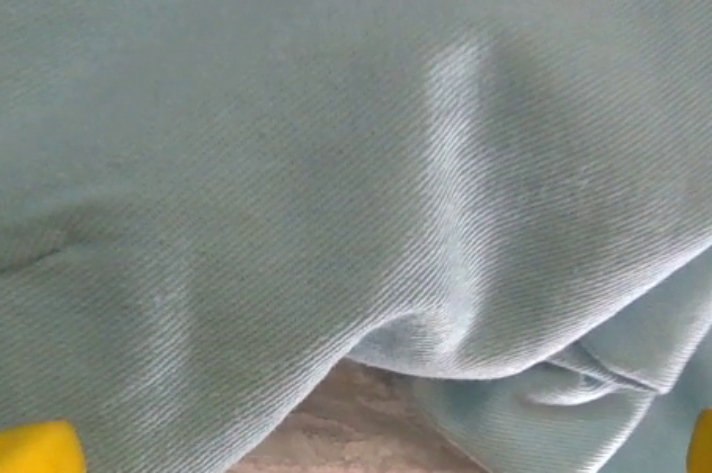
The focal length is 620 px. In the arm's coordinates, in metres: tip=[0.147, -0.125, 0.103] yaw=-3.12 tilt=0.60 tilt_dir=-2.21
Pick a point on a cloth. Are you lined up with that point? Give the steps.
Cloth: pixel (480, 119)
Where the gripper would land, going straight down: (258, 344)
Gap right in the image ≈ 0.030 m
Gap up in the image ≈ 0.055 m
Image right, in the arm's axes = (cos(yaw), sin(yaw)) = (cos(-3.12), sin(-3.12)) = (-1.000, -0.022)
Image up, in the arm's axes = (-sin(yaw), cos(yaw)) = (0.022, -1.000)
Move = gap right × image right + gap up × image up = 0.030 × (-1.000, -0.022) + 0.055 × (0.022, -1.000) = (-0.029, -0.056) m
Target = tip + move = (0.147, -0.125) + (-0.029, -0.056) = (0.118, -0.181) m
Distance to move = √((-0.029)² + (-0.056)²) = 0.063 m
Lined up (within 0.02 m)? 0.063 ≥ 0.02, so no
